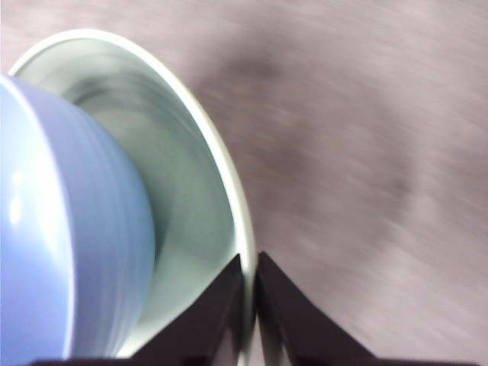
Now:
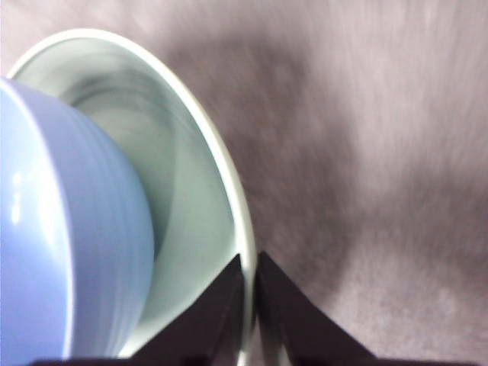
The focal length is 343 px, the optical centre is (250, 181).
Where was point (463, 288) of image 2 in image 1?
[324, 240]
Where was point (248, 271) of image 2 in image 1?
moved
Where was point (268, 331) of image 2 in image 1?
on the gripper
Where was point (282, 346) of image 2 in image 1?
on the gripper
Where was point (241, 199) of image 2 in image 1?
moved
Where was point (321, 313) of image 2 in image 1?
on the gripper
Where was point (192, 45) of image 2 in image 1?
hidden
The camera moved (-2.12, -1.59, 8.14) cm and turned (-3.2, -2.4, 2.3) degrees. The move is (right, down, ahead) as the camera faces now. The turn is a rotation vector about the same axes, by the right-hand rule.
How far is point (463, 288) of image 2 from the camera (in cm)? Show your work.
Same point in image 1: (324, 240)
Lens distortion: small
Corrected for the turn = (324, 240) rotated by (3.2, 2.4, -2.3) degrees = (340, 218)
Disparity in x = 340 − 463 = -123 px
Pixels from centre = 340 − 250 = 90 px
Depth = (focal length × move right − pixels from centre × move ahead) / disparity = (343 × (-2.12) − 90 × 8.14) / (-123) = (-727.16 − 732.6) / (-123) = -1459.76 / (-123) = 11.9 cm
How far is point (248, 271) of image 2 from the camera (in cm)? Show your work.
Same point in image 1: it moved, so can't triangulate
Depth ≈ 10.4 cm
